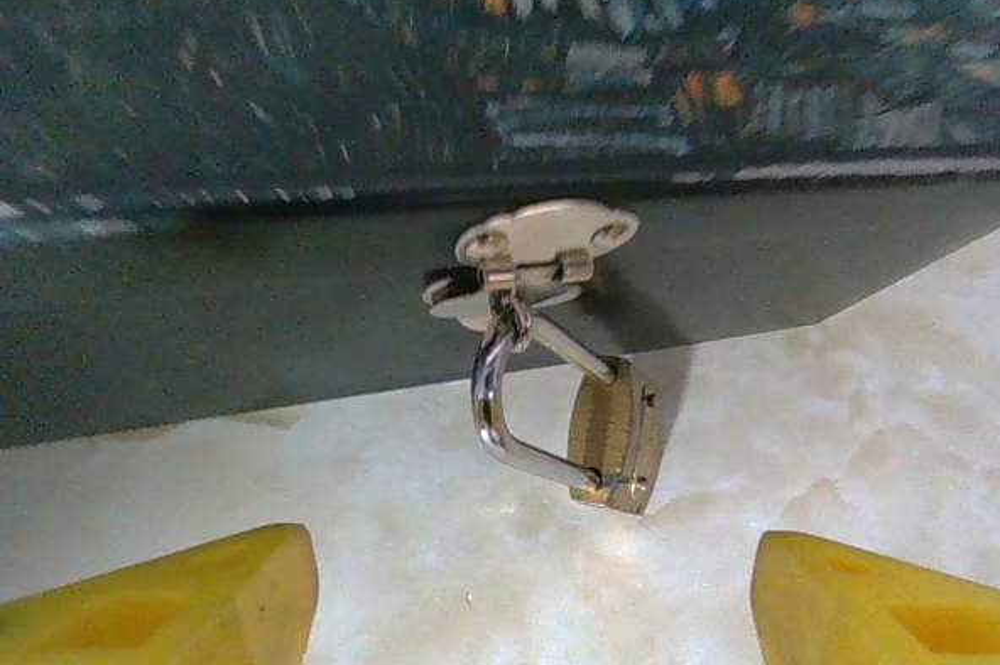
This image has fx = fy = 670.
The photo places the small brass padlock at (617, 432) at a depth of 0.133 metres.
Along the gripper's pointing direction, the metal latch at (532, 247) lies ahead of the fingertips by 0.006 metres.
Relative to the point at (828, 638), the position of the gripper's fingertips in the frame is higher.
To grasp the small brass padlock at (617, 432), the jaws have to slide right.
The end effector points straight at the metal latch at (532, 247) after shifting 0.000 metres left and 0.045 metres up.
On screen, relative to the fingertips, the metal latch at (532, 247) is higher.
